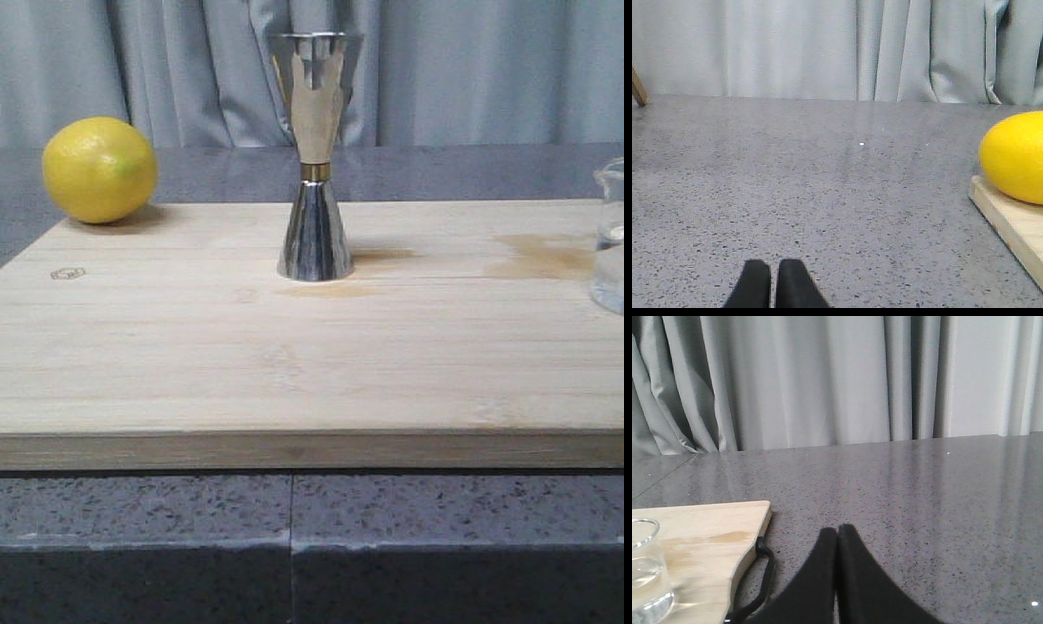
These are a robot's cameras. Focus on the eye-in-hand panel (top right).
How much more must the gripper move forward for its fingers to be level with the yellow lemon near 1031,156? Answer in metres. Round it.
0.19
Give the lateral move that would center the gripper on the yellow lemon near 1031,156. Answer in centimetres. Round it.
right: 17
